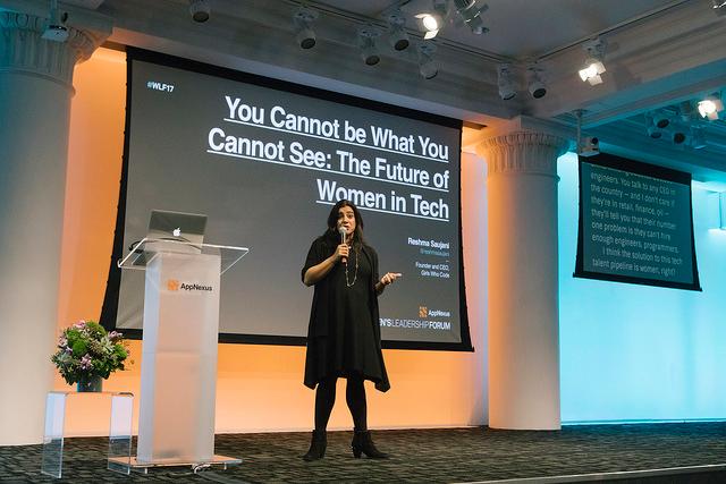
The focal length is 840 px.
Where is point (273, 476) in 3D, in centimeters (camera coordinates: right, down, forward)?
(-40, 106, 381)

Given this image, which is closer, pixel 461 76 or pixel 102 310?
pixel 102 310

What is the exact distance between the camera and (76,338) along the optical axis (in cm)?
384

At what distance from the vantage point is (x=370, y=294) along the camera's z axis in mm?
4457

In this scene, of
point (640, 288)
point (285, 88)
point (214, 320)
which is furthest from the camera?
point (640, 288)

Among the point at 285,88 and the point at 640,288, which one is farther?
the point at 640,288

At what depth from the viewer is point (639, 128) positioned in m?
8.42

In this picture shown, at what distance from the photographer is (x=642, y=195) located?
28.7ft

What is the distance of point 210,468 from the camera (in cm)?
397

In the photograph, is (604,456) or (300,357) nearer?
(604,456)

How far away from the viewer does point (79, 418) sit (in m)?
5.47

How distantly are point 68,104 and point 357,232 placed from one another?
2.35m

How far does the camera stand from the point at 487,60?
289 inches

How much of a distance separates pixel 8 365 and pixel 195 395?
190cm

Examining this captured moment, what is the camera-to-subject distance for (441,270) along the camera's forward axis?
7.37 m

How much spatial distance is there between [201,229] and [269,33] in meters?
2.90

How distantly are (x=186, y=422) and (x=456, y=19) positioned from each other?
3624 millimetres

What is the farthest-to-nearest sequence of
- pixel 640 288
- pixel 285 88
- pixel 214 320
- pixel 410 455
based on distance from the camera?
pixel 640 288 → pixel 285 88 → pixel 410 455 → pixel 214 320

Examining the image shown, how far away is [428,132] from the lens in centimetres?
752

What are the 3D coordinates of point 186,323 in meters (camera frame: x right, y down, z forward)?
(-0.79, 0.36, 3.76)

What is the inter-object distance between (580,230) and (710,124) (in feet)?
5.94

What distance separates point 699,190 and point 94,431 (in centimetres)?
745

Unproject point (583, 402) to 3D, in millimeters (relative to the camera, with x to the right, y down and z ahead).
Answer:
(2262, 1651, 8633)
